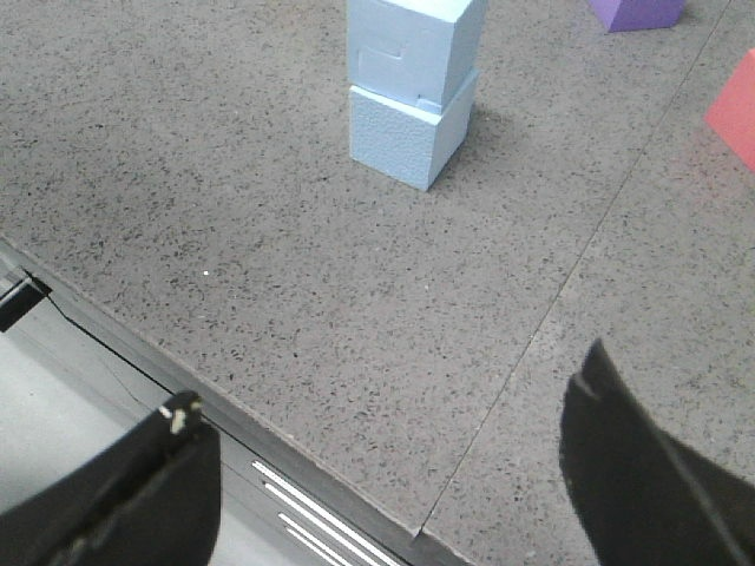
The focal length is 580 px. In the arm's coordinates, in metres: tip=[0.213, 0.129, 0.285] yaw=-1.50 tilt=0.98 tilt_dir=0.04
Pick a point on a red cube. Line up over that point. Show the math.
Red cube: at (729, 117)
Where the gripper would land: below the picture
Error right in the picture ≈ 0.252 m
Error up in the picture ≈ 0.281 m
Picture right, in the arm's axes = (cos(yaw), sin(yaw)) = (cos(-1.50), sin(-1.50)) = (0.071, -0.997)
Picture up, in the arm's axes = (-sin(yaw), cos(yaw)) = (0.997, 0.071)
Move = error right · picture right + error up · picture up = 0.252 · (0.071, -0.997) + 0.281 · (0.997, 0.071) = (0.298, -0.231) m
Goal = tip + move = (0.213, 0.129) + (0.298, -0.231) = (0.511, -0.102) m
Length of the move = √(0.298² + (-0.231)²) = 0.377 m
Lined up before the move (within 0.02 m)? 0.377 ≥ 0.02, so no
